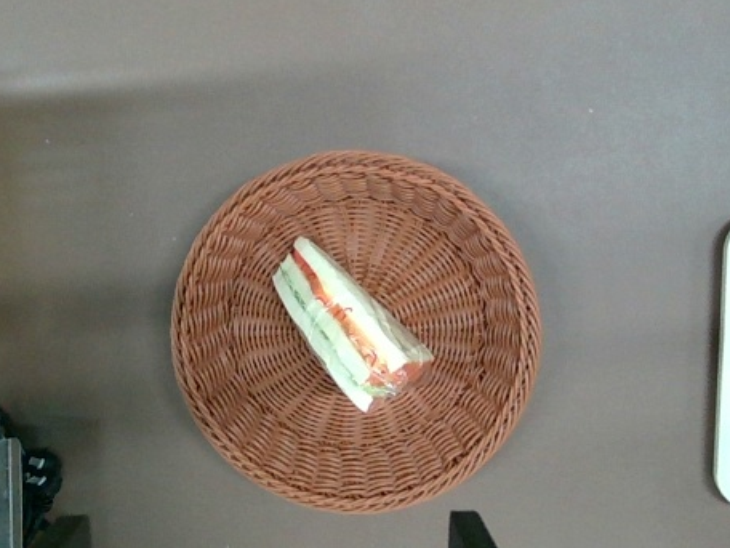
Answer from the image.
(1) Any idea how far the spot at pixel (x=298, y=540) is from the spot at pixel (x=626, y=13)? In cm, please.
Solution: Around 54.3 cm.
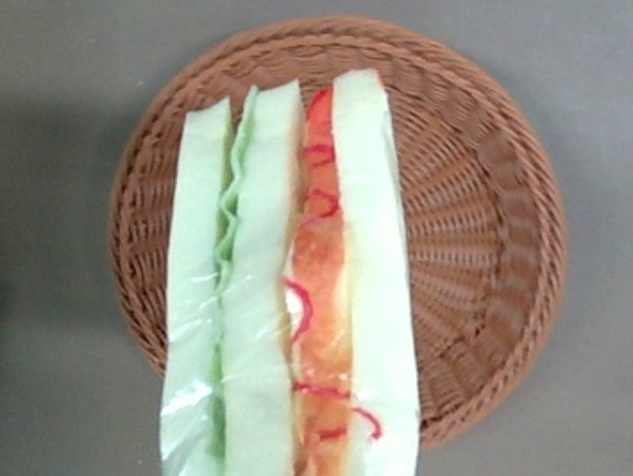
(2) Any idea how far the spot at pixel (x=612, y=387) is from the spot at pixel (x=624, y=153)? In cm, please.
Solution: Around 17.5 cm.
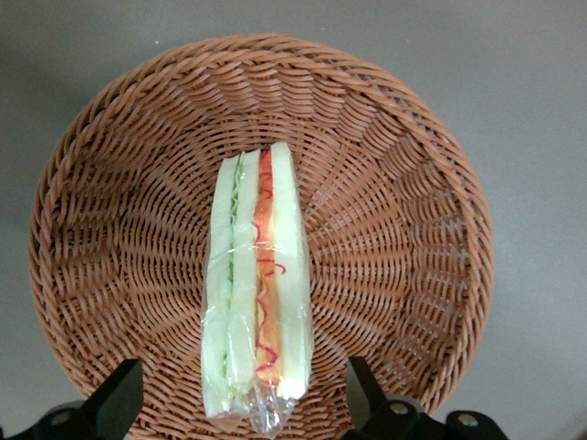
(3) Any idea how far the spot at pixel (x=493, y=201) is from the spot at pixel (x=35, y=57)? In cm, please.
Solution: Around 35.0 cm.
